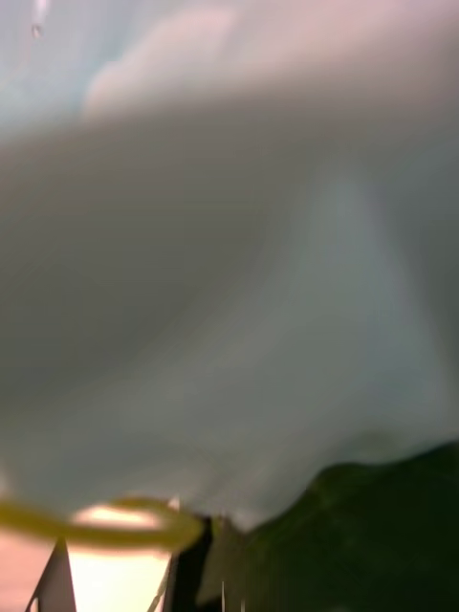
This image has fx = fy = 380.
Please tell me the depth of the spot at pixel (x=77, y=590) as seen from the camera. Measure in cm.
46.3 cm
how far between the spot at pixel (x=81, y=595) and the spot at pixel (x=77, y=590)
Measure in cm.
1.4 cm
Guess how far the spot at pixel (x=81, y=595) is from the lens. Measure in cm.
45.2 cm
